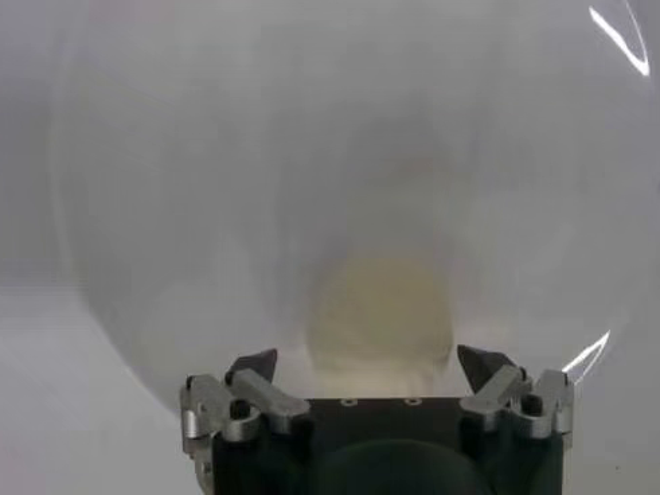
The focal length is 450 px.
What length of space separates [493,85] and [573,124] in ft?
0.176

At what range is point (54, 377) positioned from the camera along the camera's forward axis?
231mm

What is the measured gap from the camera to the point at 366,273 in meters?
0.245

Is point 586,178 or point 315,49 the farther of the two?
point 586,178

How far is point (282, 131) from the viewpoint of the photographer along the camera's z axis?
23.0 centimetres

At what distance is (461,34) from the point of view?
0.789ft

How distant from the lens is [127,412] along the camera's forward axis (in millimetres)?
237

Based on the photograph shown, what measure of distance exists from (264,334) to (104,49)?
15.7 centimetres

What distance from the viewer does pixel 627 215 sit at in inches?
10.42

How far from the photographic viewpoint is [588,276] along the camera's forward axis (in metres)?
0.267

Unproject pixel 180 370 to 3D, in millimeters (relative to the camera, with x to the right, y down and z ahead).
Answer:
(-77, 63, 232)

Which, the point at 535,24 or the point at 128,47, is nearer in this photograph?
the point at 128,47

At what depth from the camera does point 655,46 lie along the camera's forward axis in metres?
0.275

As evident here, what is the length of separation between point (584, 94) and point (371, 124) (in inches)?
4.98

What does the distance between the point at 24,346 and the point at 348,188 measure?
18.2 cm

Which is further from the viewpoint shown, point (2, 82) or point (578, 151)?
point (578, 151)

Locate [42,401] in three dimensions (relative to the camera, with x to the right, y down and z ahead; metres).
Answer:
(-0.146, 0.078, 0.231)

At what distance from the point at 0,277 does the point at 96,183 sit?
0.066m

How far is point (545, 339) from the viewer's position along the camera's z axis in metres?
0.266

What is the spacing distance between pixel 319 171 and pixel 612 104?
6.88 inches

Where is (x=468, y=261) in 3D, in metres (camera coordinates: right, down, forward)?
(0.081, 0.008, 0.256)
